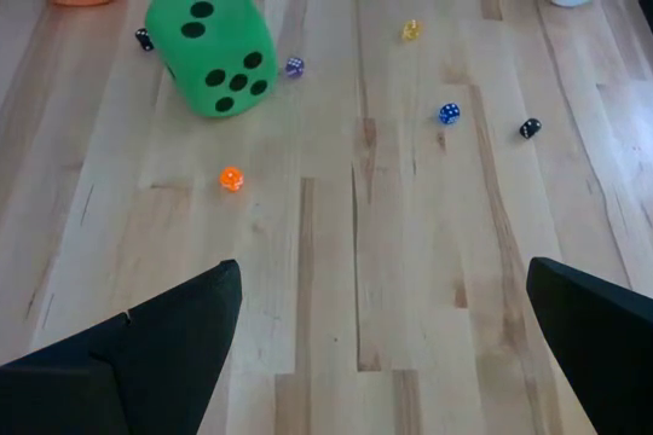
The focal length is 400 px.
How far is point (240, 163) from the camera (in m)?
0.333
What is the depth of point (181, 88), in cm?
31.2
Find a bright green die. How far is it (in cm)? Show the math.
Position in the image: (211, 38)
Opposite edges: (169, 70), (263, 23)
Apparent span = √((263 - 169)² + (70 - 23)²) = 105 px
Real span ≈ 8.0 cm
Distance = focal length × real span / apparent span = 400 × 8.0 / 105 = 30.5 cm
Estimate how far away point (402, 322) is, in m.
0.294
